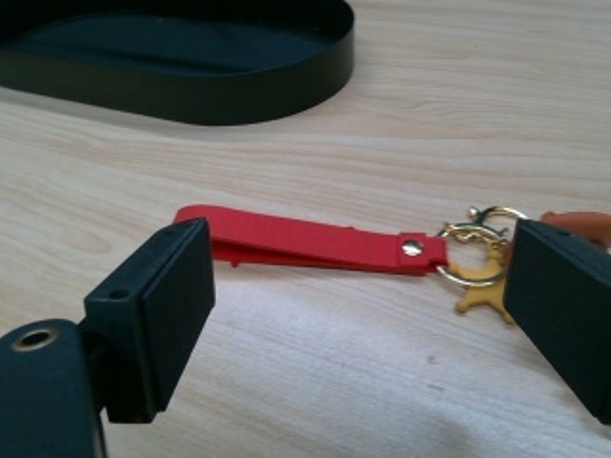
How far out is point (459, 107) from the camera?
236 millimetres

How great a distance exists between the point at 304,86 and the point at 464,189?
108mm

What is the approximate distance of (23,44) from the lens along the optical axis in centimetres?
34.1

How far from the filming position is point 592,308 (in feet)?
0.226

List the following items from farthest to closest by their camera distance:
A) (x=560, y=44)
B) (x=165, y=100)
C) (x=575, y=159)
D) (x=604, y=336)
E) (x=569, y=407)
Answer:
(x=560, y=44)
(x=165, y=100)
(x=575, y=159)
(x=569, y=407)
(x=604, y=336)

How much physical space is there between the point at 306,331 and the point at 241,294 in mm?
29

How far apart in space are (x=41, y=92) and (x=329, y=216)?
22.5 centimetres

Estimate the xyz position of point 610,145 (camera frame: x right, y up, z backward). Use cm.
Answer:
(15.4, 4.2, -20.1)

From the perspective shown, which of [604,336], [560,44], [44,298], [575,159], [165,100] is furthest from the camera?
[560,44]

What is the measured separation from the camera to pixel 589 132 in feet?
0.689

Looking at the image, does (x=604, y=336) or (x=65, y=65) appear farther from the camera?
(x=65, y=65)

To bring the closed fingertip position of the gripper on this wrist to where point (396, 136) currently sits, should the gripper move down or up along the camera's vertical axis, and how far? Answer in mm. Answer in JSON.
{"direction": "up", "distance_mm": 56}

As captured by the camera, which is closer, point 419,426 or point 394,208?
point 419,426

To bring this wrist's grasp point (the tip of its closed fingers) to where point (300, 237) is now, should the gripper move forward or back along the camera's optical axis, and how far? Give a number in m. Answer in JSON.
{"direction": "forward", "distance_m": 0.047}

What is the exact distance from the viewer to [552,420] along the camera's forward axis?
4.46 inches

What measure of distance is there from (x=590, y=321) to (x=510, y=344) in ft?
0.219

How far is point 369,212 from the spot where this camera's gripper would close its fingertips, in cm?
7.0

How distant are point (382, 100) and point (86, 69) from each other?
0.174 metres

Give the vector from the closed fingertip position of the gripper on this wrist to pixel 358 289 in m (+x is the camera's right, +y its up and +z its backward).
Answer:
(0.005, -0.016, -0.040)

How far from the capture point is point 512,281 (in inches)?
3.65

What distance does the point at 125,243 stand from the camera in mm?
177

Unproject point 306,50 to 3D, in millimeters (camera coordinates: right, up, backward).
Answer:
(1, 128, -297)

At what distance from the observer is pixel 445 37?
1.014ft

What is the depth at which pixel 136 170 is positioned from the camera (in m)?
0.213

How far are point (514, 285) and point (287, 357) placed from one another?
7.4 cm

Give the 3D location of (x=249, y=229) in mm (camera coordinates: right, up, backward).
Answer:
(-21, 0, -160)

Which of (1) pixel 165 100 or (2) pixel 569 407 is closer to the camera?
(2) pixel 569 407
